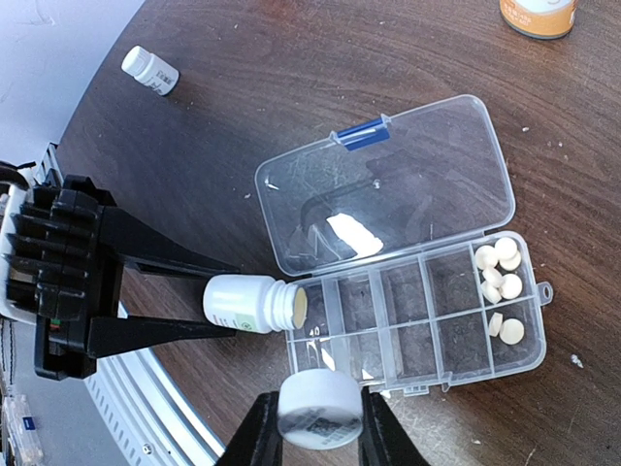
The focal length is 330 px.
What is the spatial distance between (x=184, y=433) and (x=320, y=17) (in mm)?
351

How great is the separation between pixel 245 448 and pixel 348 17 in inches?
10.68

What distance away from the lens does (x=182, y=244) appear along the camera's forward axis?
0.804ft

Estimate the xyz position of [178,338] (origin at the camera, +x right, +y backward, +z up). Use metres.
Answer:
(-0.067, -0.147, -0.053)

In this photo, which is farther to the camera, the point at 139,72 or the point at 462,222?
the point at 139,72

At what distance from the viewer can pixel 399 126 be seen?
0.604ft

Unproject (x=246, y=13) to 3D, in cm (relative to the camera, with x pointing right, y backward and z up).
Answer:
(-7.0, -28.3, 22.3)

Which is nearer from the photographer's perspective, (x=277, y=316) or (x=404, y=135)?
(x=277, y=316)

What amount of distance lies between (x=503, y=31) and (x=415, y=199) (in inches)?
5.23

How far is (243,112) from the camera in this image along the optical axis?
24.6 centimetres

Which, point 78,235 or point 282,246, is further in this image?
point 282,246

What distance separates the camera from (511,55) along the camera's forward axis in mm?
159

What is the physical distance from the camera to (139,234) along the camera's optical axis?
14.3 cm

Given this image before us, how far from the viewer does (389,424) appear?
0.070 metres

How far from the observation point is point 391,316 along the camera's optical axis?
16.4 centimetres

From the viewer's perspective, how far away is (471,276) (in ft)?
0.490

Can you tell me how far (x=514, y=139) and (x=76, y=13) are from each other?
2.319ft
